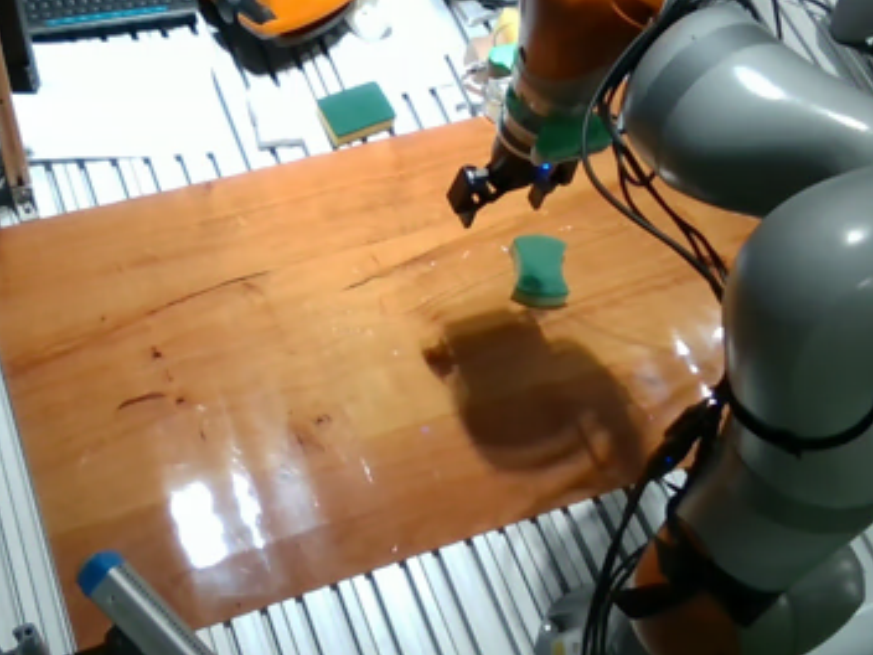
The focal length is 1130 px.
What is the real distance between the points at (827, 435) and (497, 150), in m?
0.545
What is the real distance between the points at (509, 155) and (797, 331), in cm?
53.5
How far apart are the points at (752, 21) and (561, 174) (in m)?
0.445
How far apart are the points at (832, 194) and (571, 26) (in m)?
0.328
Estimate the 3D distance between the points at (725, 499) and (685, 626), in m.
0.119
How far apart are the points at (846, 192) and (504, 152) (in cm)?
51.2
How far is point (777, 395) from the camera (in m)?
0.755
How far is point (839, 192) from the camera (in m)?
0.724
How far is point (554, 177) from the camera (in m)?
1.304
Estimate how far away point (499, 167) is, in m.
1.222
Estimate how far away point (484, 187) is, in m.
1.267
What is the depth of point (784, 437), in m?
0.795
